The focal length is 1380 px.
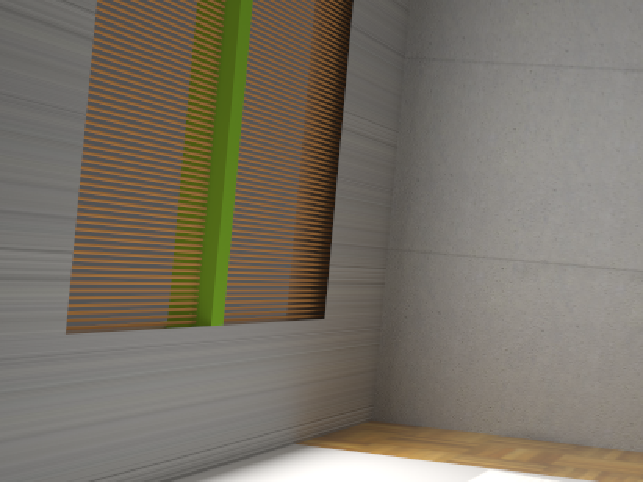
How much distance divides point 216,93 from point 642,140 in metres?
3.08

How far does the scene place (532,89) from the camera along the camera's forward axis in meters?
8.50

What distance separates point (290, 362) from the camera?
24.0 feet

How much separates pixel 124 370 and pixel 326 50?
8.87 ft

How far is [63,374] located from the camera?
16.9 ft

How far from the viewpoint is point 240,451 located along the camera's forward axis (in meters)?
6.77

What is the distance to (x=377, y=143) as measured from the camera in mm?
8410

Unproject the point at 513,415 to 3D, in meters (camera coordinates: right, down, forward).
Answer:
(1.19, 1.08, 8.47)

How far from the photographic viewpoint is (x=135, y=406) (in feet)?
18.7

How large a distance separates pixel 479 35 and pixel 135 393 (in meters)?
3.91

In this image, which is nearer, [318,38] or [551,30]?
[318,38]

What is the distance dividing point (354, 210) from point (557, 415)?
1.79 meters

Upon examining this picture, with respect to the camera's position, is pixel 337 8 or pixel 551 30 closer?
pixel 337 8

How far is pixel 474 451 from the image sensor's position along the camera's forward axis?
7703 mm

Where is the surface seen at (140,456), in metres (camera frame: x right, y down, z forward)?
(-0.73, 0.88, 5.77)

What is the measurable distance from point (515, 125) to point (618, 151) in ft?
2.19

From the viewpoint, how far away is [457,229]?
340 inches

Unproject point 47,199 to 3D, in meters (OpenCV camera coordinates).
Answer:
(-0.94, -0.14, 4.94)

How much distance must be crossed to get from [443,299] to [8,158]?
439 centimetres

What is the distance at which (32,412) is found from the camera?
4.96 m
